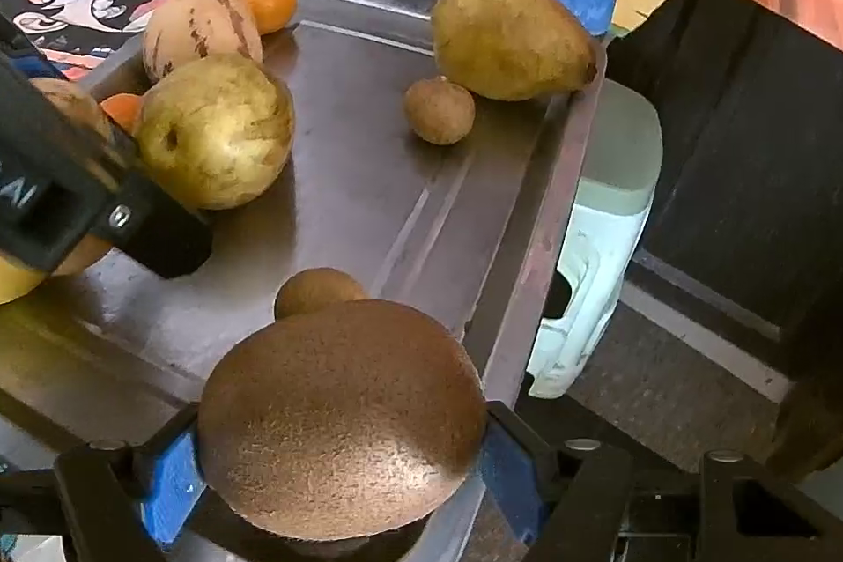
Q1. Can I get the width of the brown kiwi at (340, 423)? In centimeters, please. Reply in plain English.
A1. A grasp on the brown kiwi at (340, 423) requires a jaw opening of about 5.6 cm.

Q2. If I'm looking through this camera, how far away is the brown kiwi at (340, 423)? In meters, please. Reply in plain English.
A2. The depth of the brown kiwi at (340, 423) is 0.113 m.

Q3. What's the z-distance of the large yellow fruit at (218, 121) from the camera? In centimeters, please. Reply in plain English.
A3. The distance from the camera to the large yellow fruit at (218, 121) is 19.3 cm.

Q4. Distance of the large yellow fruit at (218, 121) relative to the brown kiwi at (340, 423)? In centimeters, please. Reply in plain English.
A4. The real-world distance between the brown kiwi at (340, 423) and the large yellow fruit at (218, 121) is approximately 11.3 cm.

